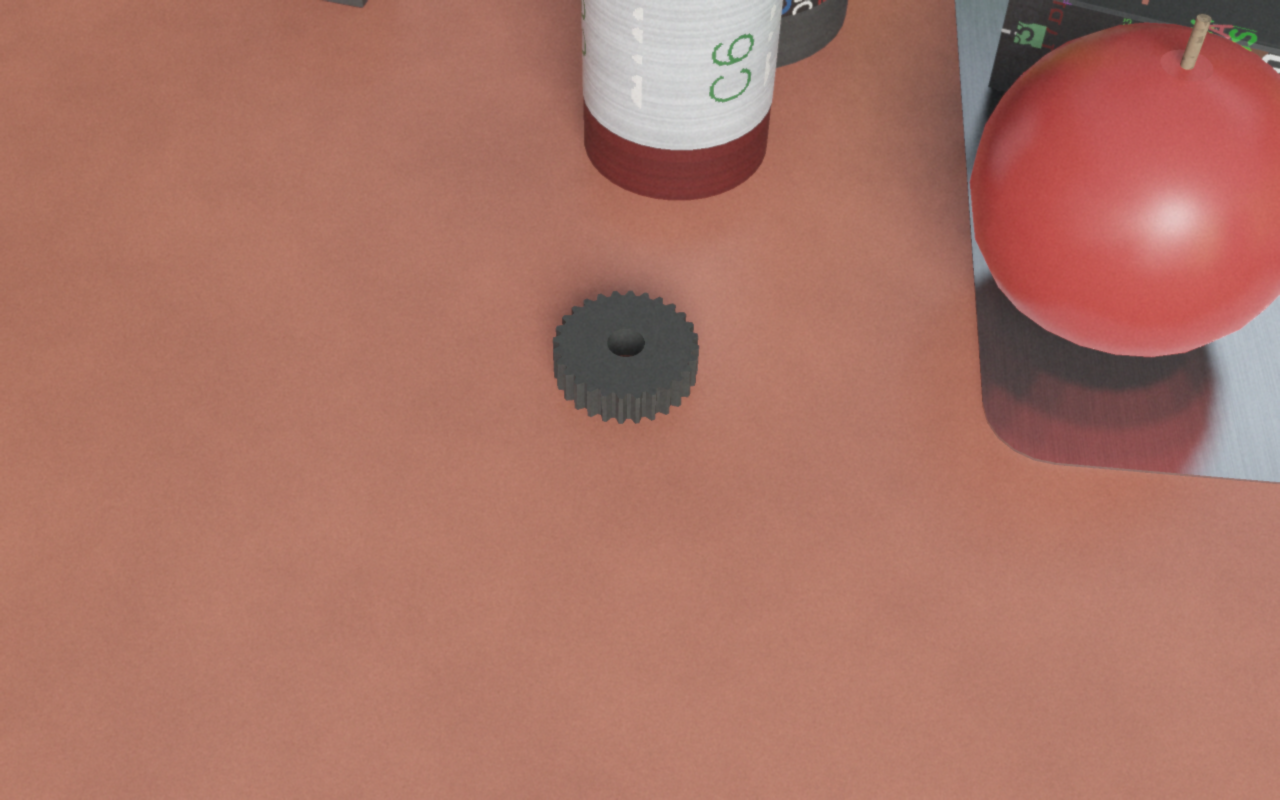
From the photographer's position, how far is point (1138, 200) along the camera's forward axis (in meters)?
0.260

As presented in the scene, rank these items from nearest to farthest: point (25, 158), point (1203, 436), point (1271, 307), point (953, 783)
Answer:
point (953, 783) → point (1203, 436) → point (1271, 307) → point (25, 158)

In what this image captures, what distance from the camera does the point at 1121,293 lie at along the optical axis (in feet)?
0.881

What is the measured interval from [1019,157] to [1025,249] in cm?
1.7

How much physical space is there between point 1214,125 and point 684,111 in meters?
0.107

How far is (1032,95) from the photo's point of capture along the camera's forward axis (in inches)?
10.91

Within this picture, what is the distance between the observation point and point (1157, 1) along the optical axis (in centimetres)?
33.4

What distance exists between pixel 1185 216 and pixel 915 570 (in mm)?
79

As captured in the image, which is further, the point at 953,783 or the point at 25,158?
the point at 25,158

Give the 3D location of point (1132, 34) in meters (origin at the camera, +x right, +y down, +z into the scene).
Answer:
(0.093, -0.069, 0.276)

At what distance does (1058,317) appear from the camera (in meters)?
0.282

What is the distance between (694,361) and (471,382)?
0.149 ft

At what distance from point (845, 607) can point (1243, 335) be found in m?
0.112

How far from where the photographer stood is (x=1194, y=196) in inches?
10.17

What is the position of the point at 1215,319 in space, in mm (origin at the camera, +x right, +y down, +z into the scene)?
(107, -15, 272)

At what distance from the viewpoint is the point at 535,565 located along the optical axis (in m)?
0.268

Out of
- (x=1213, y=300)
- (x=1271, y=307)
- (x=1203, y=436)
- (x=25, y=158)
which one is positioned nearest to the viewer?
(x=1213, y=300)

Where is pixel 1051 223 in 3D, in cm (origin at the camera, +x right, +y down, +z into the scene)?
(7.6, -3.2, 26.9)

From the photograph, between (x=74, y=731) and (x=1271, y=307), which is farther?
(x=1271, y=307)

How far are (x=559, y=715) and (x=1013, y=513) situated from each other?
95mm

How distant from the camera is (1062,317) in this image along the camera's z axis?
0.281 metres

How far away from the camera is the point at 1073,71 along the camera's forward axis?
0.273 meters
